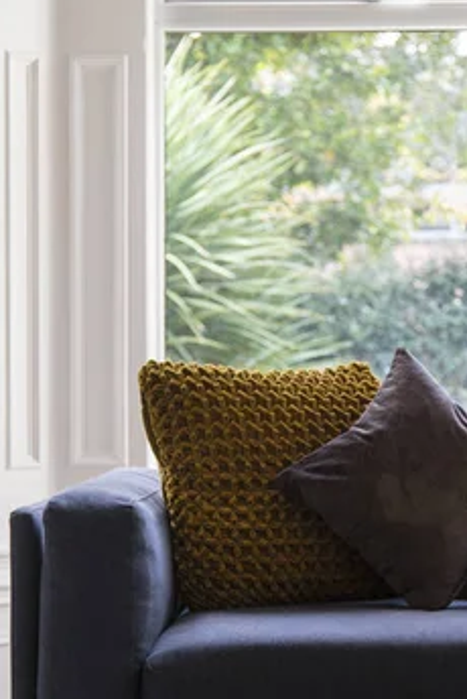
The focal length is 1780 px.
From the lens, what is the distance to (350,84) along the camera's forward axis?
5.01 meters

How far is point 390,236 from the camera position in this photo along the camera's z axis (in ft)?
16.5

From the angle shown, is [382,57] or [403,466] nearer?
[403,466]

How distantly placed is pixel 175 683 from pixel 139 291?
2232mm

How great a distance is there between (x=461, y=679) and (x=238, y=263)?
249cm

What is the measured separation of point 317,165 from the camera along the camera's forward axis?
5.03 metres

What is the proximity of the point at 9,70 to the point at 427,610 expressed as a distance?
7.50ft

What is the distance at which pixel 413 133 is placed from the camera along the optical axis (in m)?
5.03

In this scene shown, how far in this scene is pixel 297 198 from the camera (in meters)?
5.04

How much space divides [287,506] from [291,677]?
495mm

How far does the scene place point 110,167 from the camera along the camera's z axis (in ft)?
15.8

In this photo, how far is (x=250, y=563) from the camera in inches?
122

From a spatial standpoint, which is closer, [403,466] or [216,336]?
[403,466]

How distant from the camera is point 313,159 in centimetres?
503

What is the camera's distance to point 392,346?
200 inches

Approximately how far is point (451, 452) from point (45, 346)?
1852mm

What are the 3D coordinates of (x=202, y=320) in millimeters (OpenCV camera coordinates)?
(-89, -83, 5018)

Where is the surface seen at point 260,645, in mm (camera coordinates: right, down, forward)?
(42, 451, 2711)

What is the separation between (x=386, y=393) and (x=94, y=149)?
5.85 feet

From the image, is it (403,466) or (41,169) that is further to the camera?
(41,169)

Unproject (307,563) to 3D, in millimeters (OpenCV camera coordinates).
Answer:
(131, 377, 3133)
